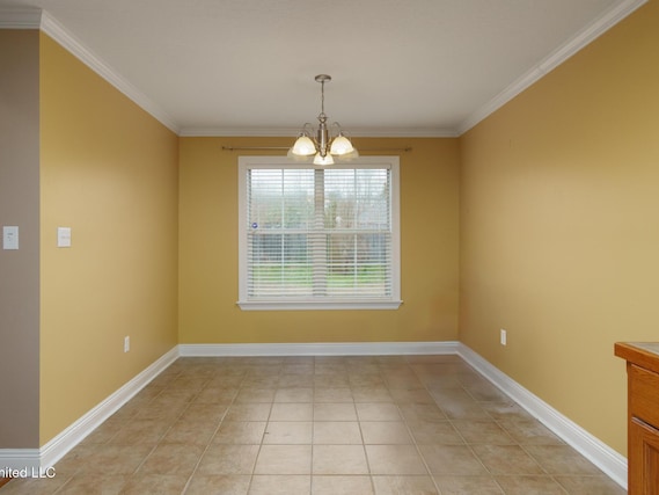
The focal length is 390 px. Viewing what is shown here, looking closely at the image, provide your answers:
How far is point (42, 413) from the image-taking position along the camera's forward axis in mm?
2204

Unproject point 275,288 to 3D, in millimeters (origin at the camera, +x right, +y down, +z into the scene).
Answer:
(-639, 474, 4519)

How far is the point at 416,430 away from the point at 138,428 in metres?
1.97

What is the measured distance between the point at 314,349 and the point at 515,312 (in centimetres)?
224

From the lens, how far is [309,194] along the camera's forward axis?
14.8ft

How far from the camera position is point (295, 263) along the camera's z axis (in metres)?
4.54

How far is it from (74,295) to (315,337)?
8.60 ft

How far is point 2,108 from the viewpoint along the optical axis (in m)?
2.15

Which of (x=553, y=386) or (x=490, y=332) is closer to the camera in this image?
(x=553, y=386)

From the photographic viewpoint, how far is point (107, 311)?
2.92 metres

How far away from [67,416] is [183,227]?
240 cm

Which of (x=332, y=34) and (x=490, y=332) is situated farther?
(x=490, y=332)

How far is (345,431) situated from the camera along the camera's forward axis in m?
2.69

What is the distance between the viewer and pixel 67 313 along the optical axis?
2.44 meters

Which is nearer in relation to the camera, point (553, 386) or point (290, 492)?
point (290, 492)

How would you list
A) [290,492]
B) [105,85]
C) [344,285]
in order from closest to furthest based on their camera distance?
[290,492]
[105,85]
[344,285]

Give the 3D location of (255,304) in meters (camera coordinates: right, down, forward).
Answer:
(-0.86, 0.65, 4.45)

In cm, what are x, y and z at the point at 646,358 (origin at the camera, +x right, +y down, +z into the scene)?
(96, 34, 118)

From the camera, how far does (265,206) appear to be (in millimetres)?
4513

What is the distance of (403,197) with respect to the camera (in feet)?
14.9

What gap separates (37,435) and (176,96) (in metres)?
2.75

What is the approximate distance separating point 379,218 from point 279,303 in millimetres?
1530

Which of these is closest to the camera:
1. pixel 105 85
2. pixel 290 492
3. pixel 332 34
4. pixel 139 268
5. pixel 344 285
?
pixel 290 492
